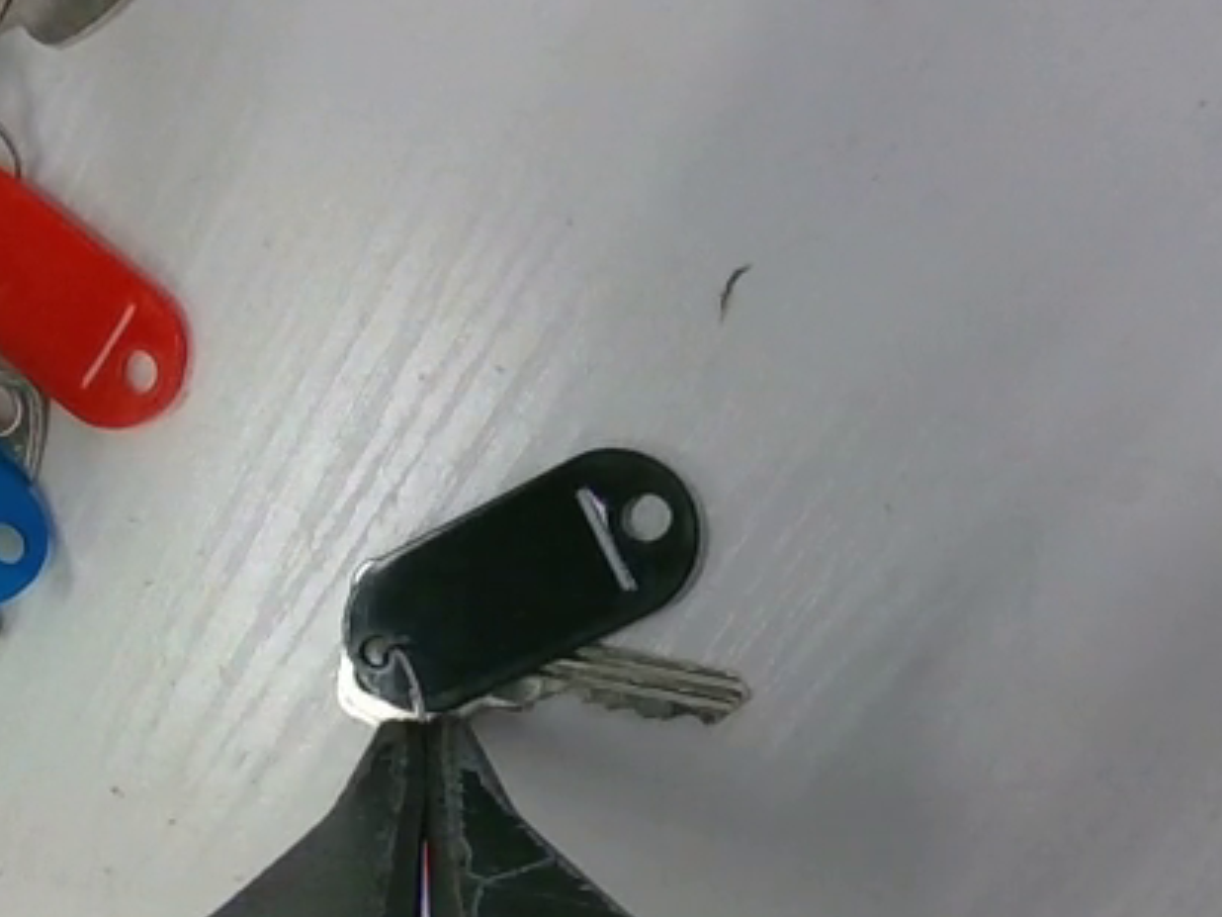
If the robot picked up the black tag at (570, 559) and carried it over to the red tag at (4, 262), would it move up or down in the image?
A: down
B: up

B: up

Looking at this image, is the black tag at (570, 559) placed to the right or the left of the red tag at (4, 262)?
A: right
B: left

A: right

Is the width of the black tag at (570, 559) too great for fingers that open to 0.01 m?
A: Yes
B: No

A: Yes

